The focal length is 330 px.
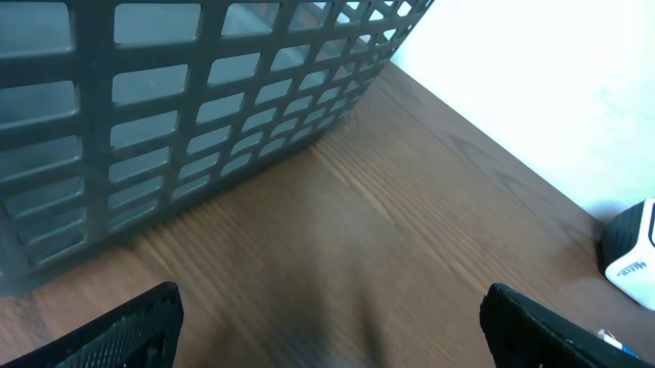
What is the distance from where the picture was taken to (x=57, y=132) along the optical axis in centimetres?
10.1

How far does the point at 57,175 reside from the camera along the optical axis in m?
0.114

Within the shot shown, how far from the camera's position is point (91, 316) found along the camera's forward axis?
18.4cm

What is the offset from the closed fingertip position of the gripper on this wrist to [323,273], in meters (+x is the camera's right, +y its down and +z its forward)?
(-0.004, 0.037, 0.169)

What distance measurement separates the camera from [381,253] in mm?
303

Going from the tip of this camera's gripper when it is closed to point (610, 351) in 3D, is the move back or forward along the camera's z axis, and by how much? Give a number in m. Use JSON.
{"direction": "back", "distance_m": 0.036}

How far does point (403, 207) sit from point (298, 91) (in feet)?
0.657

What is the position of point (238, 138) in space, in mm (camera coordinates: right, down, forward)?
(-54, -27, 196)

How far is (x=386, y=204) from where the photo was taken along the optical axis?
34.8 centimetres

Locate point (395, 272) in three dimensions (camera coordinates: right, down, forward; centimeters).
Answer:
(5.8, 7.9, 29.6)

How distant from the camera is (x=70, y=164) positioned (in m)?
0.114

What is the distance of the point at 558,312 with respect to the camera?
0.357 m

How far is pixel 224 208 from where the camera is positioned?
263 millimetres

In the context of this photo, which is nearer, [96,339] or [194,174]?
[96,339]

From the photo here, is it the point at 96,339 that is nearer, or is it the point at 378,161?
the point at 96,339

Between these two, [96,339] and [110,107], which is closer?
[96,339]

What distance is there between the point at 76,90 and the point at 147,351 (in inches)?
2.96

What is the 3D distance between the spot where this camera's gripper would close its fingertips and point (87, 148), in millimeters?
97

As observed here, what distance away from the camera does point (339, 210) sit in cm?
31.5

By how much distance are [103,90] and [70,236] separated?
0.089 meters

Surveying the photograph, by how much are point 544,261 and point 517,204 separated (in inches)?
3.51

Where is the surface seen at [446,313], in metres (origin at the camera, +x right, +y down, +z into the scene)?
(0.102, 0.114, 0.291)

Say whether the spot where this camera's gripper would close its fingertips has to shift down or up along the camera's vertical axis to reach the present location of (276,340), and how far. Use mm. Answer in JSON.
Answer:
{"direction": "down", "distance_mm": 69}

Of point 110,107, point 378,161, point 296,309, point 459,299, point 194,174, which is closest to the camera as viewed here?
point 110,107

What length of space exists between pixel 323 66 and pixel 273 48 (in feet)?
0.191

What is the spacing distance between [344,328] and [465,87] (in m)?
0.477

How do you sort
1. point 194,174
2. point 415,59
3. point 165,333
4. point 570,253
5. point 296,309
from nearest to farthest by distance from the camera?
1. point 165,333
2. point 194,174
3. point 296,309
4. point 570,253
5. point 415,59
